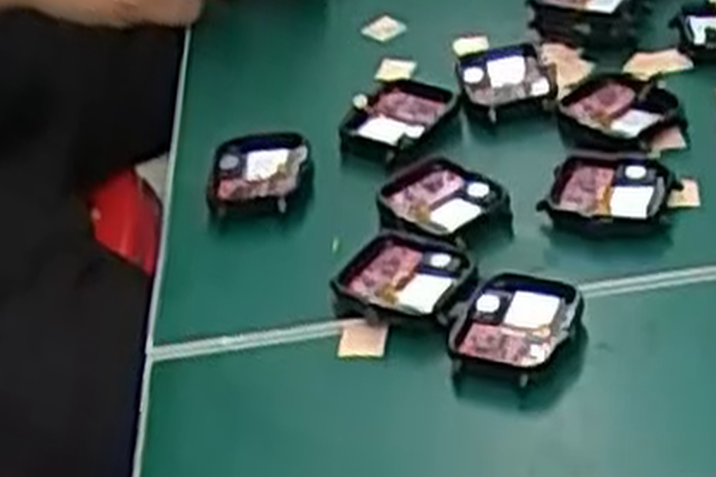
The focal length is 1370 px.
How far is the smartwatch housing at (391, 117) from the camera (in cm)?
55.3
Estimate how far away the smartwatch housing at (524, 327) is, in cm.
45.9
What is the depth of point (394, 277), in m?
0.473
